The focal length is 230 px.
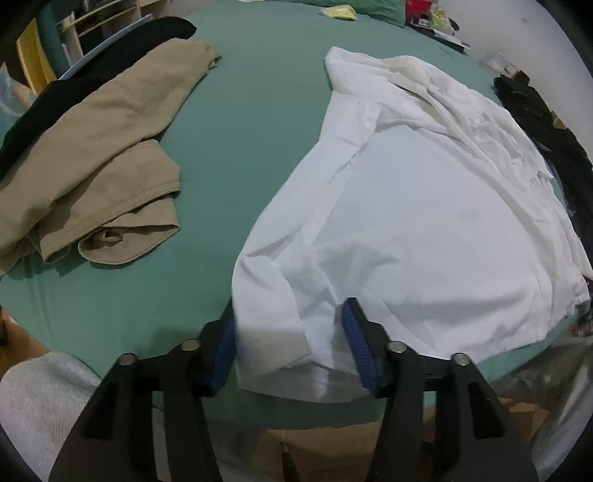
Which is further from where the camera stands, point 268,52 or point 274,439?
point 268,52

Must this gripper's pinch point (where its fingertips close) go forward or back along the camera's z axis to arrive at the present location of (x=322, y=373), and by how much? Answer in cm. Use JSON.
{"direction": "back", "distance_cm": 2.3}

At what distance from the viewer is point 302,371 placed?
0.107m

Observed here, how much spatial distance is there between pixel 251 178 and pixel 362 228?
8.4 centimetres

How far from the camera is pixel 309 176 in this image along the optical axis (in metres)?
0.151

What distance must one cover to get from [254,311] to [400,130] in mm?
204

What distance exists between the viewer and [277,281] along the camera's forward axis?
0.120 m

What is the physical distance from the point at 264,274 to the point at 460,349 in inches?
5.70

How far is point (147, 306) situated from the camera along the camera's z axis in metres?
0.116

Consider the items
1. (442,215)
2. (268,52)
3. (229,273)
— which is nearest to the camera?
(229,273)

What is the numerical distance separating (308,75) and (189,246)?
0.819 feet

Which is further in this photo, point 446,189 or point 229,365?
point 446,189

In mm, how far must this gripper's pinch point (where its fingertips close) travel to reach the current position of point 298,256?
28

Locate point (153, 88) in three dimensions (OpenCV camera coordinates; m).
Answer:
(-0.126, -0.140, 0.142)

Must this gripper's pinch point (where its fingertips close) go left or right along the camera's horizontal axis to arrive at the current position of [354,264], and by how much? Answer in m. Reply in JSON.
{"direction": "right", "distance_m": 0.037}

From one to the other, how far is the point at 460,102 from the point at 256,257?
345 mm

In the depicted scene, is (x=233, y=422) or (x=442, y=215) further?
(x=442, y=215)

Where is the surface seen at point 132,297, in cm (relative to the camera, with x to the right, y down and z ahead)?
(-10.1, 3.4, 11.6)

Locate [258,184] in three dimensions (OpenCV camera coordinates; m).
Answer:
(-0.024, -0.042, 0.155)

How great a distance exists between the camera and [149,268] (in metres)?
0.125

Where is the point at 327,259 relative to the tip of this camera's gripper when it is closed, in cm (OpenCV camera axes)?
(2.0, -2.6, 0.3)

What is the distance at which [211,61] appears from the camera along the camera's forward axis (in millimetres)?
205

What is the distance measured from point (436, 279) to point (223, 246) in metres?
0.142

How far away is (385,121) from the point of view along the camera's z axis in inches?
7.38

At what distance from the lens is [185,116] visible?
178 mm

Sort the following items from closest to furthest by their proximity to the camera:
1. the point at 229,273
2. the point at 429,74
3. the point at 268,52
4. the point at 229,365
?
1. the point at 229,365
2. the point at 229,273
3. the point at 429,74
4. the point at 268,52

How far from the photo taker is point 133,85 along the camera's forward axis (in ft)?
0.421
